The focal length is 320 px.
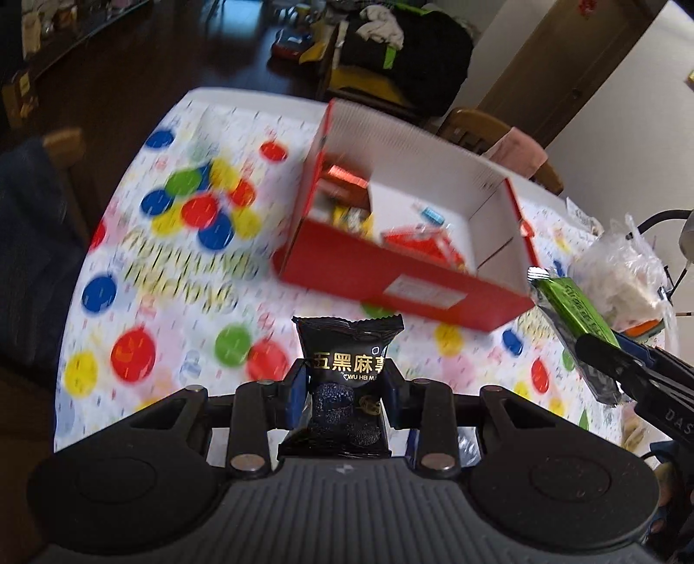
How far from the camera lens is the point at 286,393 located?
105 mm

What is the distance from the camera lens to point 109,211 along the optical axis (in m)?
0.295

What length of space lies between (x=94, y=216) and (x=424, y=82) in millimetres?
1903

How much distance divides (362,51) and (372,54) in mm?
61

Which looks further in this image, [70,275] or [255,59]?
[255,59]

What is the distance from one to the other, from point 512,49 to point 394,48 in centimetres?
87.7

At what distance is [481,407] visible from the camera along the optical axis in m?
0.090

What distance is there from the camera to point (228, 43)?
2.006 metres

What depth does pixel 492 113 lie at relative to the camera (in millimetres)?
2050

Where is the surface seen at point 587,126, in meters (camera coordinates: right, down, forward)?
(0.989, -0.662, 0.913)

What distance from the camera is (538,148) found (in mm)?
803

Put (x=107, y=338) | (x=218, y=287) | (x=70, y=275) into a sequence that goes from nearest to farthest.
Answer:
(x=107, y=338) → (x=218, y=287) → (x=70, y=275)

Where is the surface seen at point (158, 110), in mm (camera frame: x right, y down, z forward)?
(-1035, -998, 1397)

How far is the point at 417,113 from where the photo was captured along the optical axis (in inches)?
76.84

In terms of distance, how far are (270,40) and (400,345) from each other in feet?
9.973

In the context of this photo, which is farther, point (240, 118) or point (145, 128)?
point (145, 128)

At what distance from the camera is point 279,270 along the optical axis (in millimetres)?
339

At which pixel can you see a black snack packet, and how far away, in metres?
[348, 373], 0.139 metres

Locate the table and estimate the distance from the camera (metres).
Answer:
(130, 277), 0.274 metres
